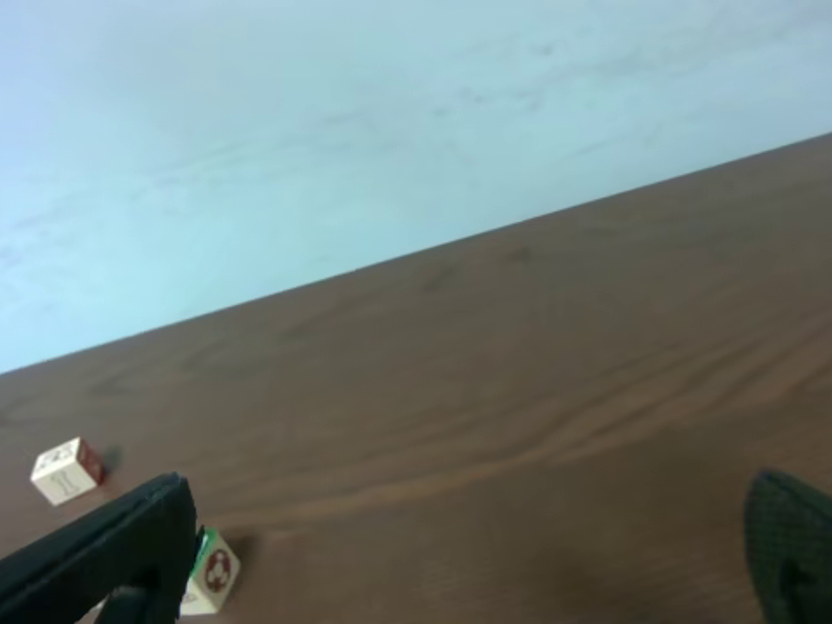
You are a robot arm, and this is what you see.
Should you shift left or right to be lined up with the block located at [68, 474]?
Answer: Left
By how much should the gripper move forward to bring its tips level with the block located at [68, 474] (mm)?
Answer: About 238mm
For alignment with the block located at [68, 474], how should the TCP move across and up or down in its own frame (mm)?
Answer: Left: 280mm; down: 199mm
